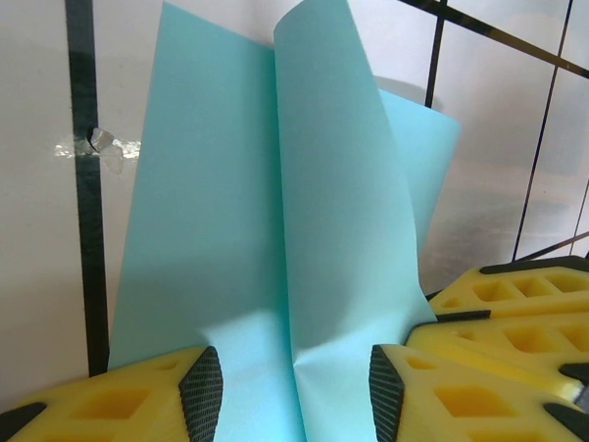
(1) I want to know how far the point at (227, 418) is from the creased paper at (269, 198). In inches, please. Just the number.
Solution: 2.3
(2) In three-dimensional space, how far apart are the point at (47, 88) and the point at (482, 139) (inches)? Just the number.
Solution: 5.7
(3) How far off is the creased paper at (269, 198) from whoever took this picture (inches)? Just the number.
Solution: 3.6
(4) Tell me the distance between the camera and the point at (334, 129). In inches, please. Just the number.
Solution: 3.1
(5) Tell me the distance between the camera and the point at (227, 418). In inches, please. Just the number.
Solution: 4.0
